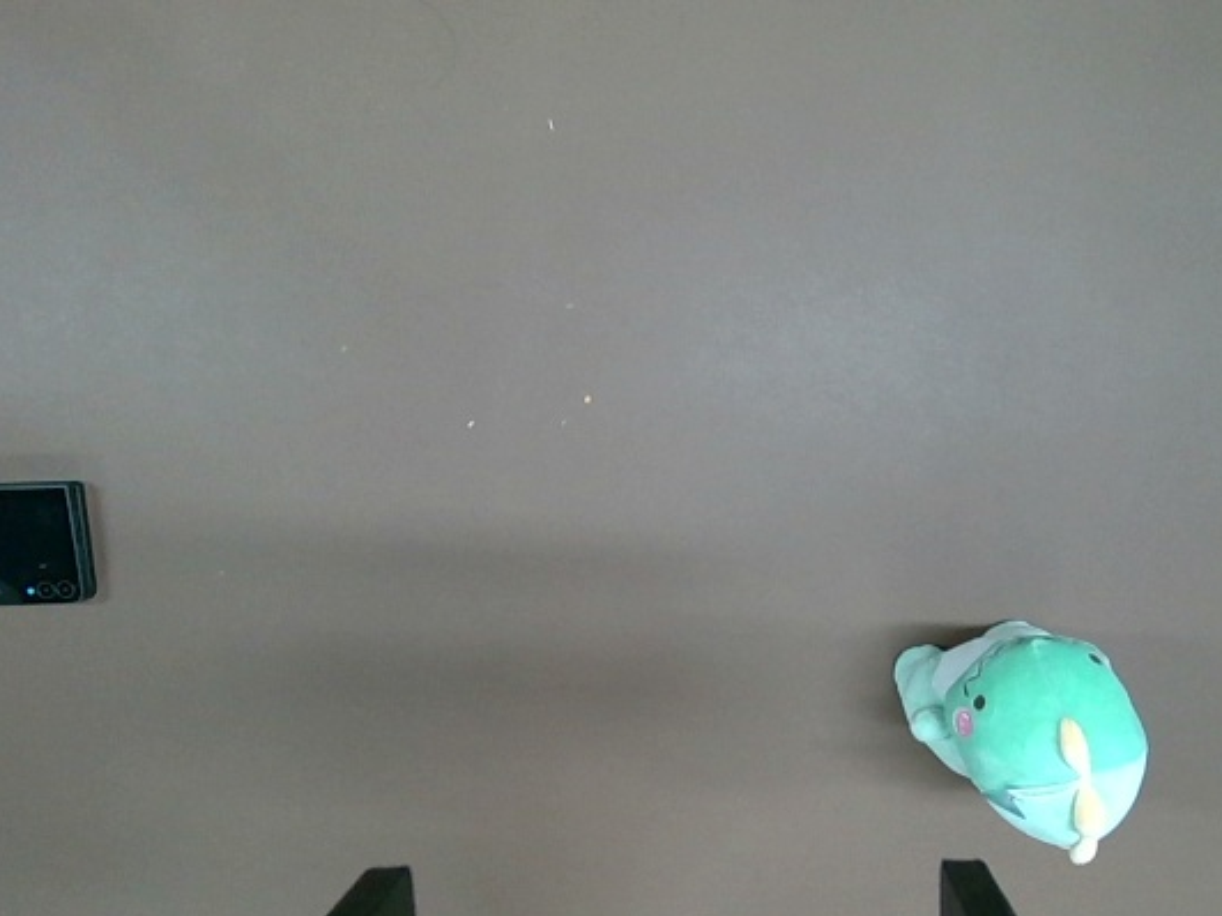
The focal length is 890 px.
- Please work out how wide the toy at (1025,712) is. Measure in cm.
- Roughly 13.9 cm.
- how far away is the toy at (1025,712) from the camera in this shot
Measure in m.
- That's 0.463 m.
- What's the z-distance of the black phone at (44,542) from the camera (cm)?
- 60.1 cm or so.
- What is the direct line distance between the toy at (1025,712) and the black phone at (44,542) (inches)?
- Just about 25.3 in.
